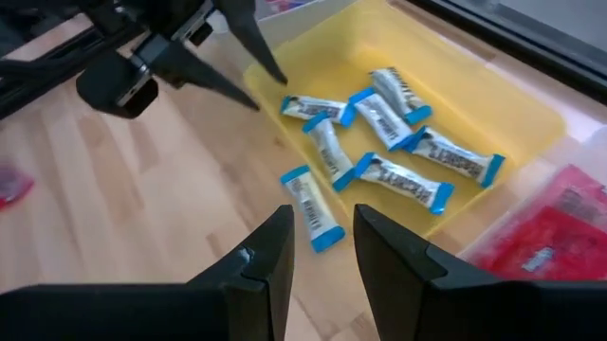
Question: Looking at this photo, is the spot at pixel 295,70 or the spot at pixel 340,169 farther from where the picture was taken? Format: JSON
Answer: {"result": "spot at pixel 295,70"}

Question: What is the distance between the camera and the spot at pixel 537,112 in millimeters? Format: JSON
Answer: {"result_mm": 260}

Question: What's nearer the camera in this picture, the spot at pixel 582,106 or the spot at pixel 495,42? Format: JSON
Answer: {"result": "spot at pixel 582,106"}

